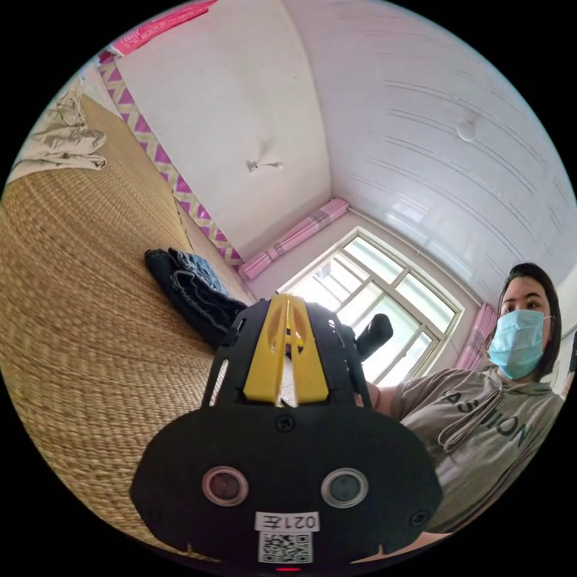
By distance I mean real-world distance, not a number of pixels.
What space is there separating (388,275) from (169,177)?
3.804m

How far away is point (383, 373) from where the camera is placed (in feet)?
7.132

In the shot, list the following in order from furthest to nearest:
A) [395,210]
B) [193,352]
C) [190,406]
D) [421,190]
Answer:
[395,210], [421,190], [193,352], [190,406]

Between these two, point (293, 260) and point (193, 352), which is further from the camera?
point (293, 260)

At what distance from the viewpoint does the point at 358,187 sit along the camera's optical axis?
9.187 feet

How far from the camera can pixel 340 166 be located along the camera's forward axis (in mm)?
2690

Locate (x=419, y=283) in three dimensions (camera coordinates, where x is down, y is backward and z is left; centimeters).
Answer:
(-19.5, -264.5, -245.1)

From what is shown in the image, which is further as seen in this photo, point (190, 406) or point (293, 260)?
point (293, 260)

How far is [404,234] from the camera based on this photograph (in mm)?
2722

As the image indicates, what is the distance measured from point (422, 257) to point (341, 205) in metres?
2.010

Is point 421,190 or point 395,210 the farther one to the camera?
point 395,210

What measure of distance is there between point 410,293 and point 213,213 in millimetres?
3598

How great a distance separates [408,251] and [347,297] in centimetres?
155.8

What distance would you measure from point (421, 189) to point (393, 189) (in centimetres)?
50.5

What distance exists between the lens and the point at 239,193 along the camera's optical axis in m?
2.313

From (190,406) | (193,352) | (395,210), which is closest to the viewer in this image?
(190,406)

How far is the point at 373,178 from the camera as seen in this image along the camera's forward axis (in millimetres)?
2371

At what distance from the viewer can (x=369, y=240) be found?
3.223 meters

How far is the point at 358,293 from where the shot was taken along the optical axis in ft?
9.188

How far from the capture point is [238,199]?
2.380 metres

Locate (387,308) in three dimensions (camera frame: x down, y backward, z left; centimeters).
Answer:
(25.5, -262.2, -166.8)

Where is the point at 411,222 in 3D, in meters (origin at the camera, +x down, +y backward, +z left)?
(-1.263, -2.401, -2.159)

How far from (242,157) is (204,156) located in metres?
0.563
